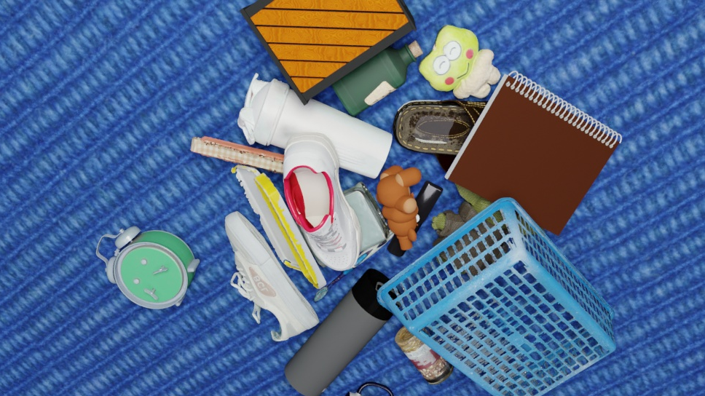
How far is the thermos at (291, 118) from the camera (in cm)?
98.4
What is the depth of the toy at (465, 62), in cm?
95.6
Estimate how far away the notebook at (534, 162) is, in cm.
96.3
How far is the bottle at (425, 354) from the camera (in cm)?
116.5
